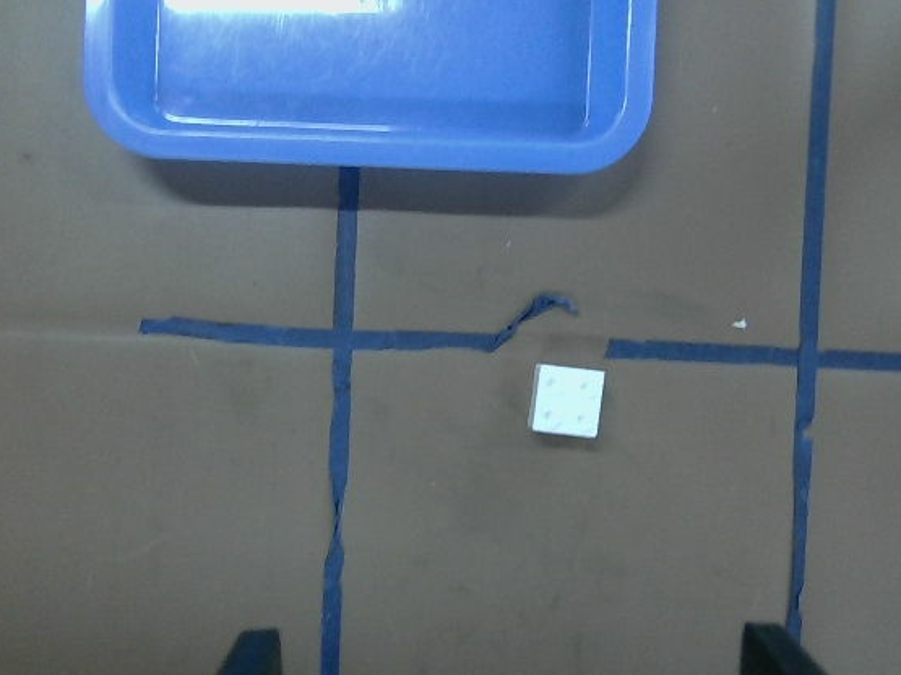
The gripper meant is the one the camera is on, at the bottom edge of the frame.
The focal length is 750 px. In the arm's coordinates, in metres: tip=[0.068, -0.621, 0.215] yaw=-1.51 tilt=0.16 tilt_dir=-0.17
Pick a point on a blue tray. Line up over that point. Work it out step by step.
Blue tray: at (456, 77)
Going straight down, the gripper lands at: (463, 519)
Offset right in the image ≈ 0.000 m
Offset up in the image ≈ 0.221 m
Image right, in the arm's axes = (cos(yaw), sin(yaw)) = (cos(-1.51), sin(-1.51)) = (0.061, -0.998)
Image up, in the arm's axes = (-sin(yaw), cos(yaw)) = (0.998, 0.061)
Move = offset right × image right + offset up × image up = 0.000 × (0.061, -0.998) + 0.221 × (0.998, 0.061) = (0.221, 0.013) m
New position = tip + move = (0.068, -0.621) + (0.221, 0.013) = (0.289, -0.608) m
Length of the move = √(0.221² + 0.013²) = 0.221 m
Lined up before moving (within 0.02 m)? 0.221 ≥ 0.02, so no
